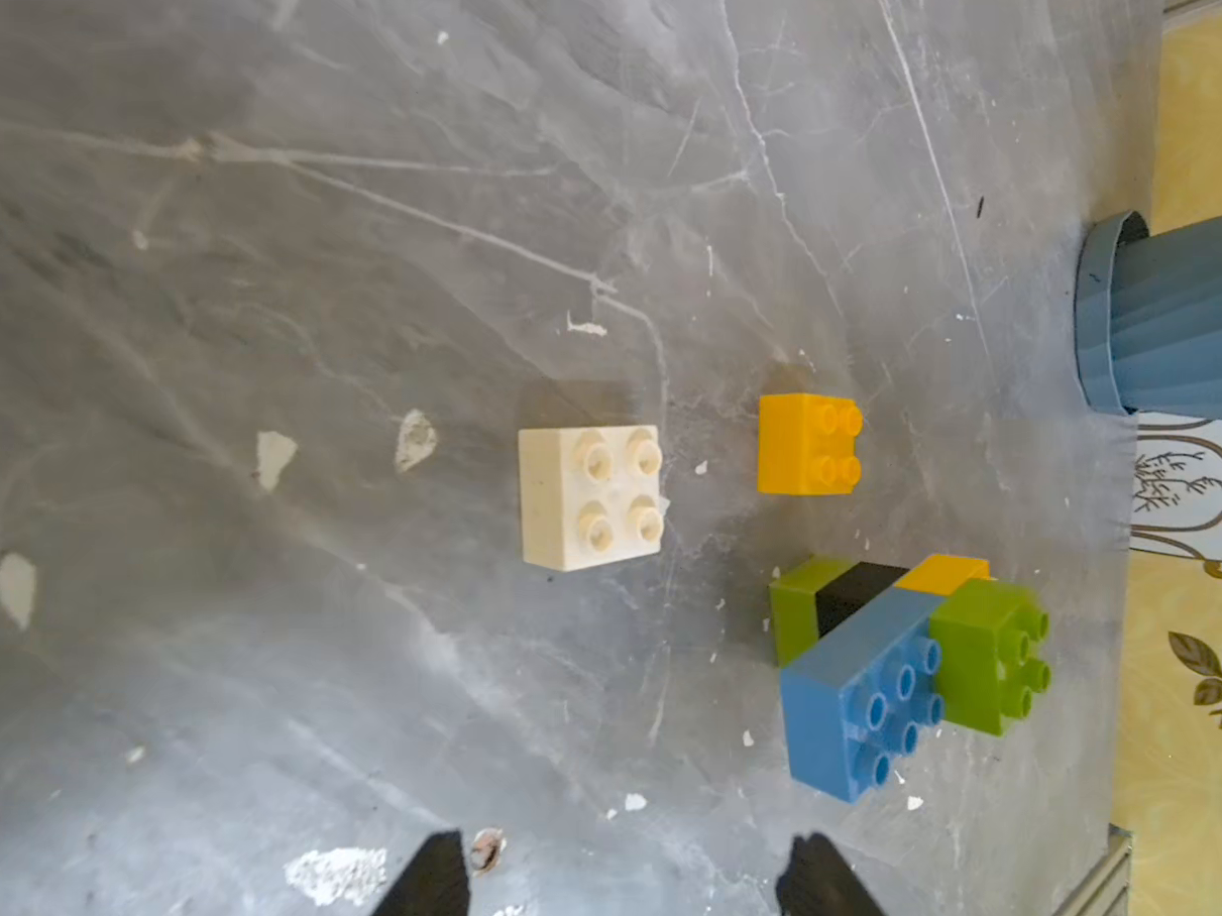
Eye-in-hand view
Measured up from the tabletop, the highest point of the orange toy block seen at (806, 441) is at 0.02 metres.
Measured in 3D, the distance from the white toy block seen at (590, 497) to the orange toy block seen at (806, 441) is 0.09 metres.
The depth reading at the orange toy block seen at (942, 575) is 0.22 metres.
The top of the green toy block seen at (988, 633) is 0.08 metres above the tabletop.
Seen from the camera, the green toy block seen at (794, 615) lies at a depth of 0.24 metres.
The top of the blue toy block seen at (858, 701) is 0.06 metres above the tabletop.
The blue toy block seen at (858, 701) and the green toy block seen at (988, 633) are 0.05 metres apart.
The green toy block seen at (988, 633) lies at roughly 0.19 metres from the camera.
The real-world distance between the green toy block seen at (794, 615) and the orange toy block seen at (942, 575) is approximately 0.05 metres.
